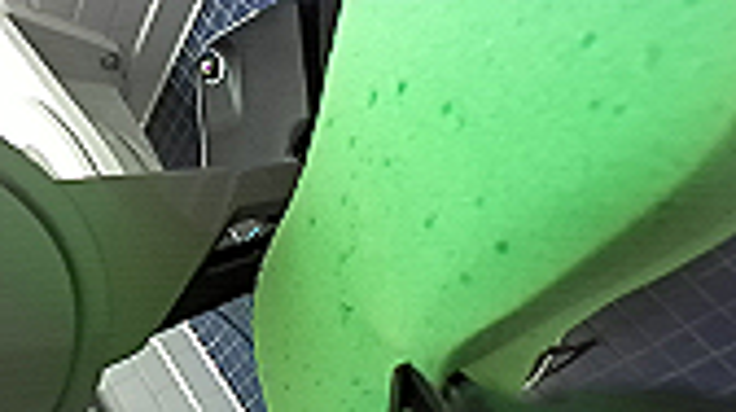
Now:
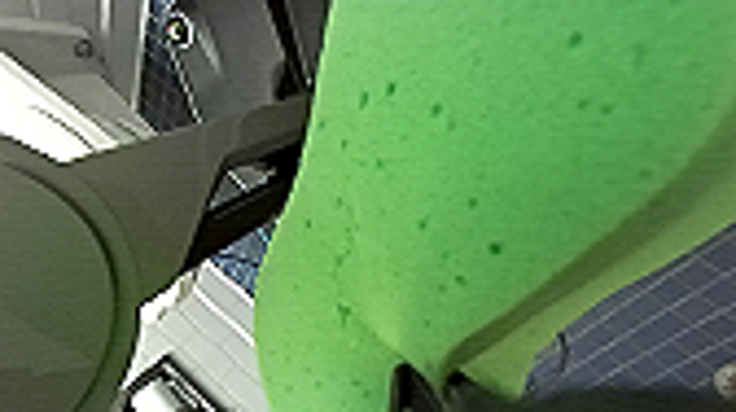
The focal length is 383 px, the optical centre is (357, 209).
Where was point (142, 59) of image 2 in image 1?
[164, 85]
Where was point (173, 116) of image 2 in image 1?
[178, 144]
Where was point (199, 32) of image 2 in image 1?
[229, 72]
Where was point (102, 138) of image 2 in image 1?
[102, 148]
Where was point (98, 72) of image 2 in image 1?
[117, 85]
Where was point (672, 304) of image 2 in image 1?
out of view
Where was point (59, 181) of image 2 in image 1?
[41, 197]
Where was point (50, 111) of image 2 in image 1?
[53, 108]
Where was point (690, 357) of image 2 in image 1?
out of view
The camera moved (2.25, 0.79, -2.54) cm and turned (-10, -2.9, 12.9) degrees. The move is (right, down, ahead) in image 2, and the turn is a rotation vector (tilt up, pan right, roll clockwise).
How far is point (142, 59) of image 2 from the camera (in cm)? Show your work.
In image 1: (164, 85)
Lens distortion: small
Without the rotation = (164, 85) rotated by (10, 2.9, -12.9) degrees = (145, 59)
Shift in x = 145 - 142 = 3 px, too small to triangulate
Depth ≈ 111.5 cm
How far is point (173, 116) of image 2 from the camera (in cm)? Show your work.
In image 1: (178, 144)
Lens distortion: small
Without the rotation = (178, 144) rotated by (10, 2.9, -12.9) degrees = (177, 116)
Shift in x = 177 - 173 = 4 px, too small to triangulate
Depth ≈ 114.9 cm
